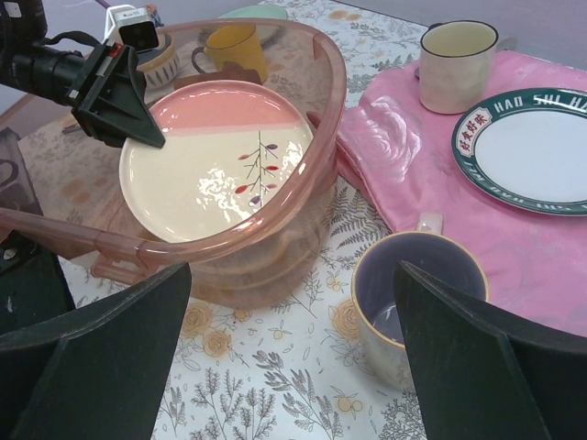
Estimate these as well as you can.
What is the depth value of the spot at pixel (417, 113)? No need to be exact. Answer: 488 mm.
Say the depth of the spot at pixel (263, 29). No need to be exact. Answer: 428 mm.
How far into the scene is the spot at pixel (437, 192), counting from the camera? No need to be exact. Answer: 390 mm.
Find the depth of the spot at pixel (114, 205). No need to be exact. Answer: 528 mm.
